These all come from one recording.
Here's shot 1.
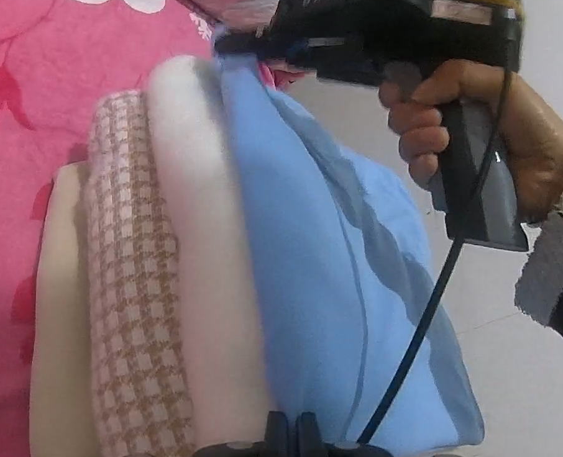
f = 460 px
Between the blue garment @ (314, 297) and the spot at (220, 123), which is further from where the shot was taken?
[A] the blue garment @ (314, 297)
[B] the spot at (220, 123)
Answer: [B]
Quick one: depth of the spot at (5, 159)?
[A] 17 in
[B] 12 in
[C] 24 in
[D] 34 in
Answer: [B]
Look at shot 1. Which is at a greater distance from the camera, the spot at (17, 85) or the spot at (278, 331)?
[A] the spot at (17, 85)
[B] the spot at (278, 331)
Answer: [A]
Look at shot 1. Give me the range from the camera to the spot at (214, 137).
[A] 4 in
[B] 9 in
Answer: [B]
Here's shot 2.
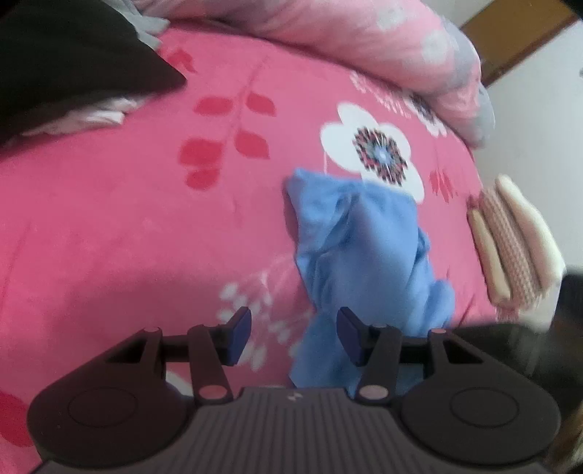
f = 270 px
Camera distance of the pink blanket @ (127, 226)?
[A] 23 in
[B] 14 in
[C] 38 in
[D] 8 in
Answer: [D]
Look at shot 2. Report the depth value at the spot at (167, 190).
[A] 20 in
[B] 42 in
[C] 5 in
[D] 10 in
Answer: [D]
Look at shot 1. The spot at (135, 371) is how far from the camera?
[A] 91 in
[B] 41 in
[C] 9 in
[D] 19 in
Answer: [C]
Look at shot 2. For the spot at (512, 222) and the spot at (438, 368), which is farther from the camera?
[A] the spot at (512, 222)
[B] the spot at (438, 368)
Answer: [A]
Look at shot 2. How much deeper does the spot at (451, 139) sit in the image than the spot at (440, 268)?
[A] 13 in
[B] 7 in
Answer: [A]
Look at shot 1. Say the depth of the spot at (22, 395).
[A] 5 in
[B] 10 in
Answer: [B]
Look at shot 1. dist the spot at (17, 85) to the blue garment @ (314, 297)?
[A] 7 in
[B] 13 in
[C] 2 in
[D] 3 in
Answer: [B]
